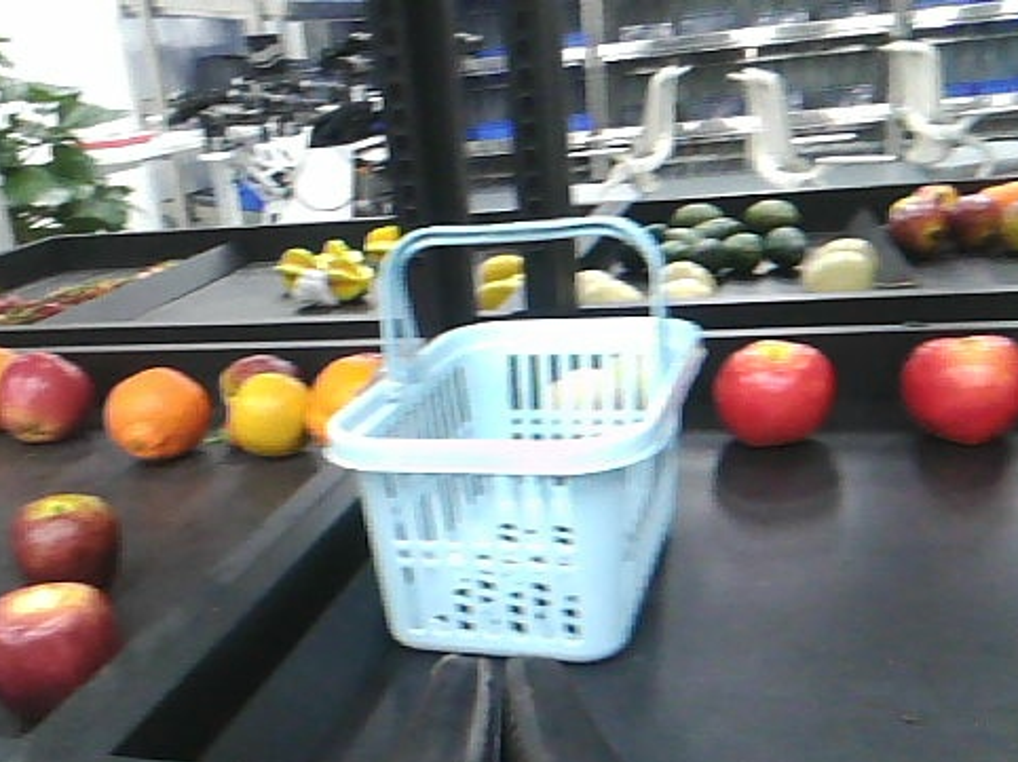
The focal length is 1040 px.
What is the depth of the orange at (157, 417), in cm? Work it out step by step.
Actual span ~ 9.1 cm
Opposite edges: (157, 368), (157, 459)
Span in the image = 459 - 368 = 91 px
Depth = focal length * actual span / span in the image = 1040 * 9.1 / 91 = 104.0 cm
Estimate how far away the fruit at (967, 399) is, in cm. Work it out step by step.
Actual span ~ 9.0 cm
Opposite edges: (967, 336), (967, 444)
Span in the image = 444 - 336 = 108 px
Depth = focal length * actual span / span in the image = 1040 * 9.0 / 108 = 86.7 cm
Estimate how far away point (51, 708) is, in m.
0.619
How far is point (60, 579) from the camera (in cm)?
73.8
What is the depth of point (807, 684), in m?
0.589
